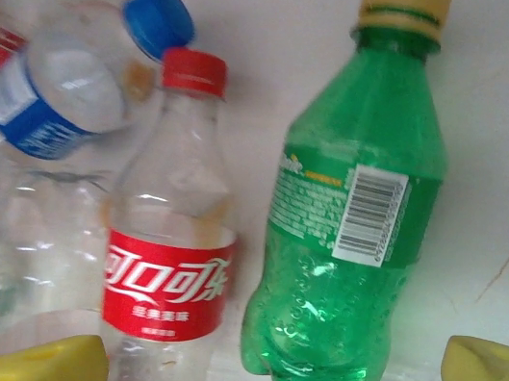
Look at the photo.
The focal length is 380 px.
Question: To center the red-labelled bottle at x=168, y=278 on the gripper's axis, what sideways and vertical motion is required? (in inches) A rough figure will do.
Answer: The gripper should go 2 in left and 1 in down.

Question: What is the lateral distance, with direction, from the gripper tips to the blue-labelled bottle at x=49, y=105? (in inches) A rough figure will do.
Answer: Roughly 4 in left.

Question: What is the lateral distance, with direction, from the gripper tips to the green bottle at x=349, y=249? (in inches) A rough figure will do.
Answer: Roughly 1 in right.

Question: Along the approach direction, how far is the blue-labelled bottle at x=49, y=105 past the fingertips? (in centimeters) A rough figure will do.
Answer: It's 12 cm.

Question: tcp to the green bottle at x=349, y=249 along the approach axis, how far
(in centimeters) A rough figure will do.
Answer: Approximately 4 cm.

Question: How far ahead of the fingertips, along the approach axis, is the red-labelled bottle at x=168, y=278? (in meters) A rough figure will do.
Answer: 0.07 m ahead.

